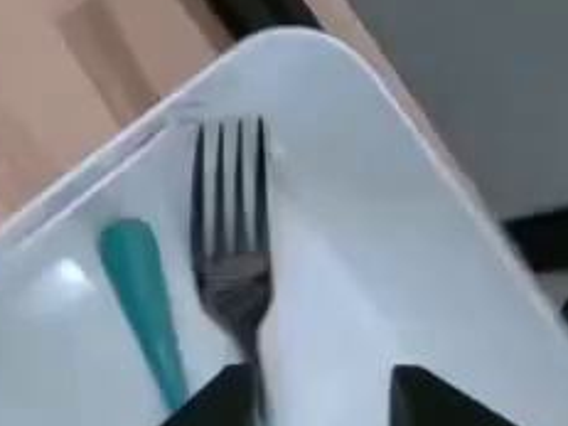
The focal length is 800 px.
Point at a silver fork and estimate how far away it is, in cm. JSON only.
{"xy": [229, 235], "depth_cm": 25.5}
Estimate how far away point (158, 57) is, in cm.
26.7
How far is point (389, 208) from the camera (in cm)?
22.1
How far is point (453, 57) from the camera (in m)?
1.275
